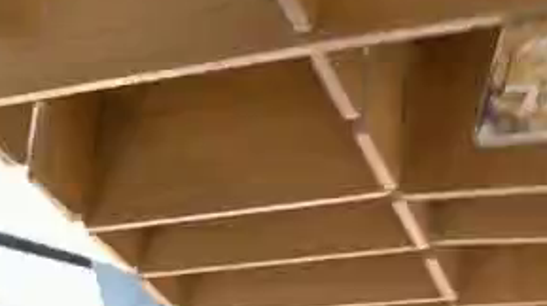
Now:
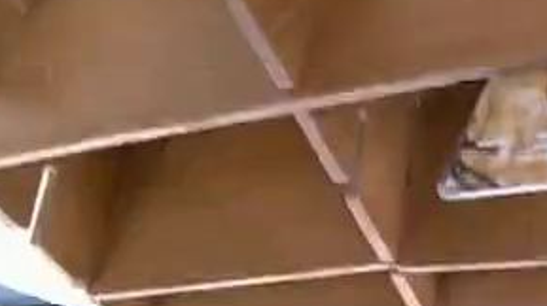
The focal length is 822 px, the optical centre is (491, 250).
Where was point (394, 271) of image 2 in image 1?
[396, 198]
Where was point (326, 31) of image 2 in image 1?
out of view
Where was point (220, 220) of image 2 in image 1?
[216, 151]
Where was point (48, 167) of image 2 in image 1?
[40, 102]
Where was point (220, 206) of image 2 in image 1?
[215, 138]
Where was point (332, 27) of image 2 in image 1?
out of view
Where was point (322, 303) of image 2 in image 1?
[318, 227]
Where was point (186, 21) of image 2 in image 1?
out of view
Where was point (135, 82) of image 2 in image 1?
[140, 21]
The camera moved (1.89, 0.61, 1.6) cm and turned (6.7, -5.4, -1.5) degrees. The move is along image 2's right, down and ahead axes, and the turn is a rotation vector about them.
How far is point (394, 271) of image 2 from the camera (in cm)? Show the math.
Same point in image 1: (396, 198)
Lens distortion: small
Without the rotation = (396, 198) rotated by (-6.7, 5.4, 1.5) degrees = (474, 293)
Disparity in x = 474 - 394 = 80 px
Pixels from centre = 474 - 491 = -17 px
Depth = (focal length * move right - pixels from centre * move ahead) / disparity = (822 * 1.89 - (-17) * 1.6) / 80 = (1553.58 - (-27.2)) / 80 = 1580.78 / 80 = 19.8 cm
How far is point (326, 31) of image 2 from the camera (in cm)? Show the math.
Same point in image 1: out of view, so can't triangulate
Estimated depth: about 16.6 cm
